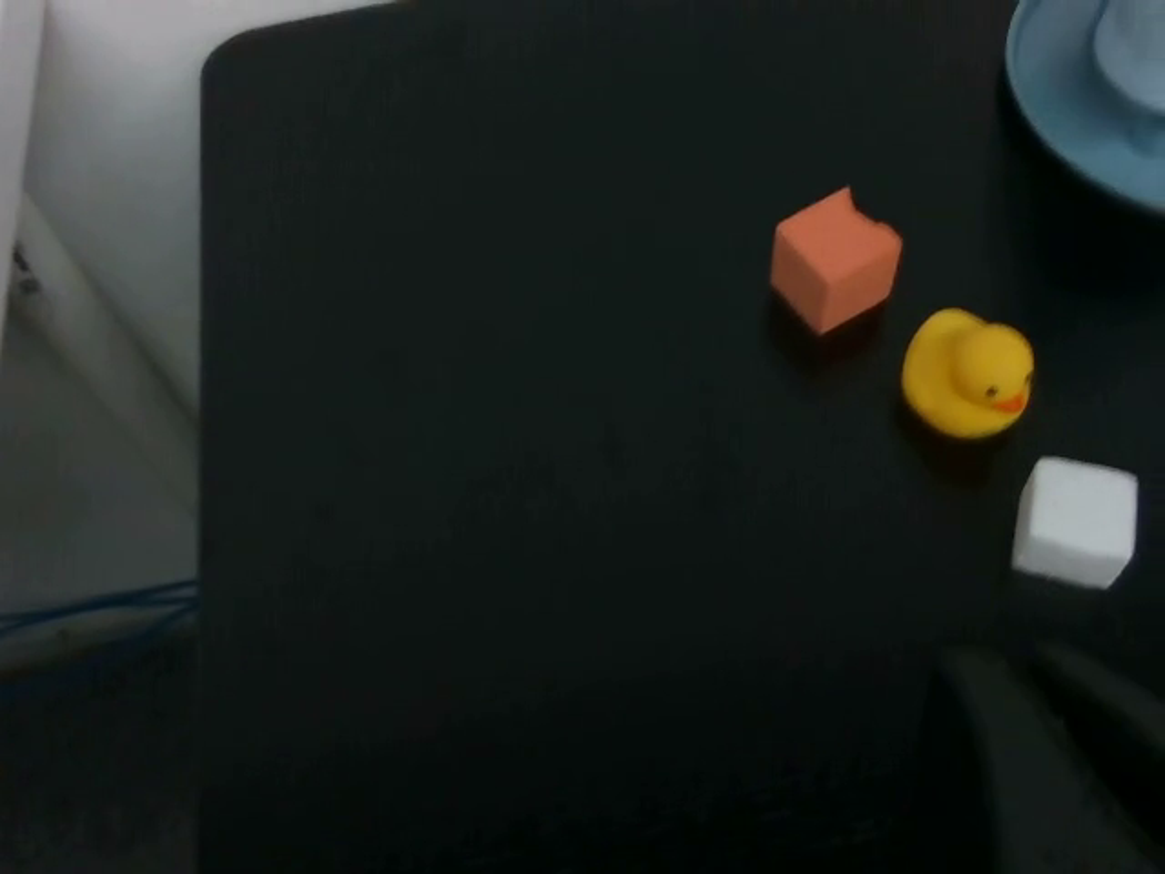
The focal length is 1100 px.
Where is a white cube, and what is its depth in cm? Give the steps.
Position in the image: (1074, 521)
Edges: (1066, 583), (1088, 463)
Size in the image = √((1088 - 1066)² + (583 - 463)²) = 122 px
True size ≈ 4.5 cm
Distance = focal length · true size / size in the image = 1100 · 4.5 / 122 = 40.6 cm
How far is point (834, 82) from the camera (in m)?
0.57
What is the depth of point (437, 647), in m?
0.42
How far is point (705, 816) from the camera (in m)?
0.38
